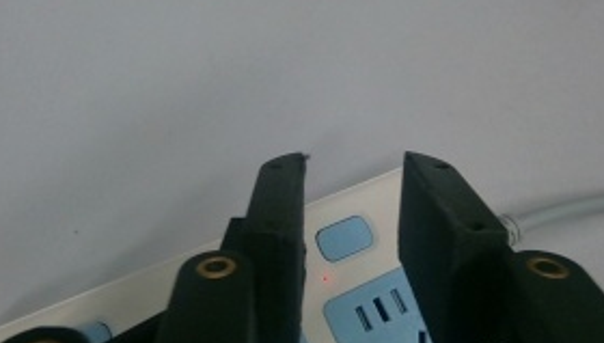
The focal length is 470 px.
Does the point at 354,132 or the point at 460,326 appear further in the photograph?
the point at 354,132

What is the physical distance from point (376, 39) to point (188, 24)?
0.09m

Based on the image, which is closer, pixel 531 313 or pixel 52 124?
pixel 531 313

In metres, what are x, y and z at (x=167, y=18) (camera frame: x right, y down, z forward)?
(-0.063, -0.072, 0.218)

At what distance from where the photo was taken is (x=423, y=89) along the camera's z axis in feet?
0.72

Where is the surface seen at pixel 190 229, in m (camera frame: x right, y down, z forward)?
(-0.042, 0.022, 0.181)

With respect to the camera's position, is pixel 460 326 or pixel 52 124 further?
pixel 52 124

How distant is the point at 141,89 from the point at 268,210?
139 millimetres

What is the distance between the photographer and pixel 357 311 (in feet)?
0.48

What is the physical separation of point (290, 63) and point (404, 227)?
0.13 meters

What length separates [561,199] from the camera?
0.673ft

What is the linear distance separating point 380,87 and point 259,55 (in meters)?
0.06

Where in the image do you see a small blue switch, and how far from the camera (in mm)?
(341,236), 158 mm

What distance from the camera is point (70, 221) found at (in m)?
0.18

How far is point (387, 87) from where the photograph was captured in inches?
8.56

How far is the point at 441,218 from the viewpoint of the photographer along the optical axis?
82mm

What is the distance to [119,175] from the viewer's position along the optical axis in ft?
0.61

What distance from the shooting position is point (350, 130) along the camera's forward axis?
0.677 feet
